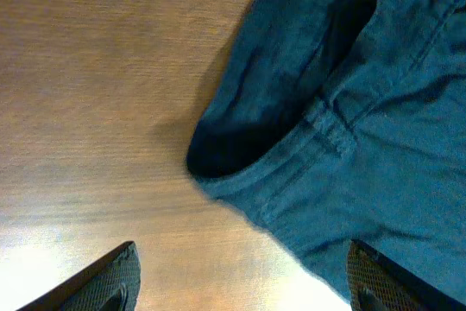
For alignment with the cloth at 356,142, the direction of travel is right.
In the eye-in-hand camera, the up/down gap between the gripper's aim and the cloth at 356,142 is 0.6 cm up.
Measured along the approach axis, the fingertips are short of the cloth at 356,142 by 8.3 cm.
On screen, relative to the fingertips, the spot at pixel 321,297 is lower.
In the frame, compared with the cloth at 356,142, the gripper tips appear lower.
